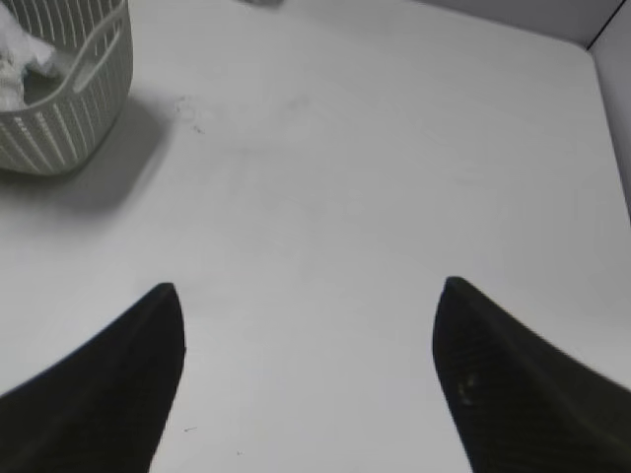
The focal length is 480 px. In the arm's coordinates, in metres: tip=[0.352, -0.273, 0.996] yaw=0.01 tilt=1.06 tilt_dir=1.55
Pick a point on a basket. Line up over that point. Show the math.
Basket: at (68, 108)
Spot straight below the gripper: below the image
Offset right in the image ≈ -0.158 m
Offset up in the image ≈ 0.214 m
Image right, in the arm's axes = (cos(yaw), sin(yaw)) = (cos(0.01), sin(0.01)) = (1.000, 0.010)
Image up, in the arm's axes = (-sin(yaw), cos(yaw)) = (-0.010, 1.000)
Move = offset right × image right + offset up × image up = -0.158 × (1.000, 0.010) + 0.214 × (-0.010, 1.000) = (-0.160, 0.212) m
Goal = tip + move = (0.352, -0.273) + (-0.160, 0.212) = (0.192, -0.061) m
Distance to move = √((-0.160)² + 0.212²) = 0.266 m
Lined up to begin with (within 0.02 m)? 0.266 ≥ 0.02, so no
